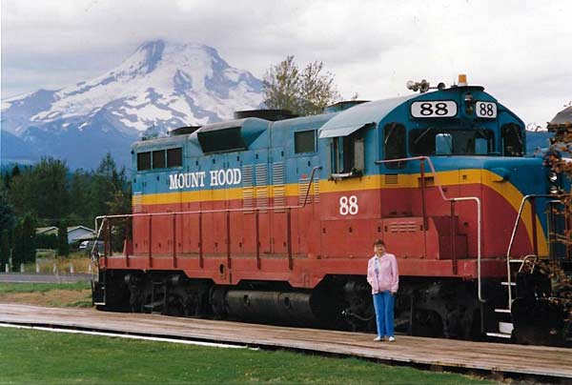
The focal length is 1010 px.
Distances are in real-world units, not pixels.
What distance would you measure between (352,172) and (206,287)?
621 cm

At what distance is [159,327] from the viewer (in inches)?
713

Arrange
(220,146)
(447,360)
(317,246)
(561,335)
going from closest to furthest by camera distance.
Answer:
(447,360) → (561,335) → (317,246) → (220,146)

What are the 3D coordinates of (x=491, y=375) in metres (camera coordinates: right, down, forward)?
(2.30, 2.05, 11.31)

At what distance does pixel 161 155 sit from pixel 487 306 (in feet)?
34.5

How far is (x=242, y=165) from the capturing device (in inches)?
823

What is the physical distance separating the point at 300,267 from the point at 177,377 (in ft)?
24.4

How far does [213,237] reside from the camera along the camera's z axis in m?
21.5

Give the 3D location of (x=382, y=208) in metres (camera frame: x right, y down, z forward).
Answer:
(1.59, 0.26, 16.56)

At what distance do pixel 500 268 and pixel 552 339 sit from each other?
1.30 metres

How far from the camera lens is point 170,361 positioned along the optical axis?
13.1m

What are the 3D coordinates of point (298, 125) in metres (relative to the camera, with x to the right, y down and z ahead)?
(0.25, -1.29, 19.38)

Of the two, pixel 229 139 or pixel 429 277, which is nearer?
pixel 429 277

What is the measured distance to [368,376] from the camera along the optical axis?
444 inches

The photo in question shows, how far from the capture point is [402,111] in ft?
54.0

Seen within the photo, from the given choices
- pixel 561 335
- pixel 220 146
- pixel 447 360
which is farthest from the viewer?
pixel 220 146

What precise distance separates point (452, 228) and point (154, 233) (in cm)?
959

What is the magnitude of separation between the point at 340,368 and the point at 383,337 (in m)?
3.24

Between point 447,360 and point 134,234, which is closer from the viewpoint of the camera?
point 447,360

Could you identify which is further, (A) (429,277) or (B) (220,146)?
(B) (220,146)

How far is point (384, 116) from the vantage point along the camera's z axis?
16.4 m

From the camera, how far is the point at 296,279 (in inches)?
741

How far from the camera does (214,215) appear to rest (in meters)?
21.5
